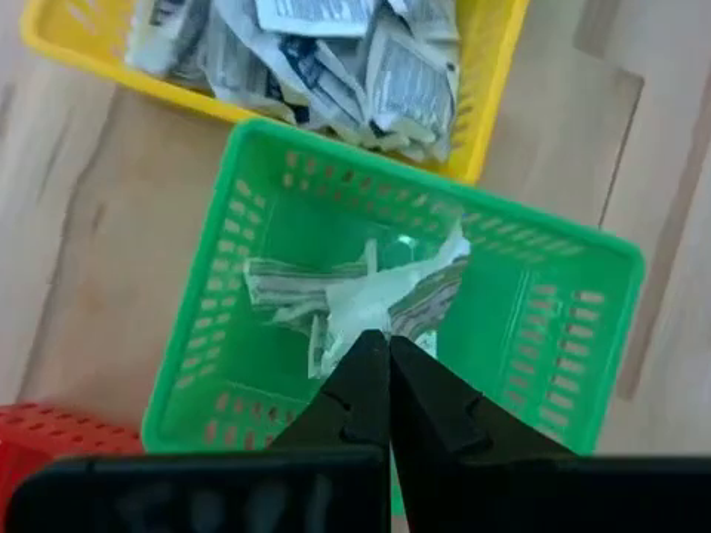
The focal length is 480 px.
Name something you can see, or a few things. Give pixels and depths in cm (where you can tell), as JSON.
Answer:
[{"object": "pale sachet", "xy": [366, 296]}, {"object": "green bin", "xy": [581, 296], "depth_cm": 19.1}]

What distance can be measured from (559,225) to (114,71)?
0.509 ft

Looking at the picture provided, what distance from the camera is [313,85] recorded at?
0.164 metres

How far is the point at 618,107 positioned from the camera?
240 millimetres

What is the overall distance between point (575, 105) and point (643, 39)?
0.052m

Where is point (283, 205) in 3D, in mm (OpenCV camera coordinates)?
(-31, -27, 208)

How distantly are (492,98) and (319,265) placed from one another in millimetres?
96

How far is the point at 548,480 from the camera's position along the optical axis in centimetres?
3.9

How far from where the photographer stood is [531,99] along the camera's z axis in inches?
9.15

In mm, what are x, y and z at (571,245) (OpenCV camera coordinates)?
(80, -8, 179)

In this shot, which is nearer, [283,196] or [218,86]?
[218,86]

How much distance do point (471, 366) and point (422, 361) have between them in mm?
142

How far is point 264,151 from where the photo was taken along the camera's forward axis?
165 mm

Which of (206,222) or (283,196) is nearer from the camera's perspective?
(206,222)

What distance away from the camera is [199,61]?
0.173 metres

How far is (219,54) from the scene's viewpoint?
16.7 centimetres

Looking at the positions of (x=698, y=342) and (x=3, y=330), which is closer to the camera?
(x=3, y=330)

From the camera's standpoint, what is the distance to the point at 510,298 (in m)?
0.225
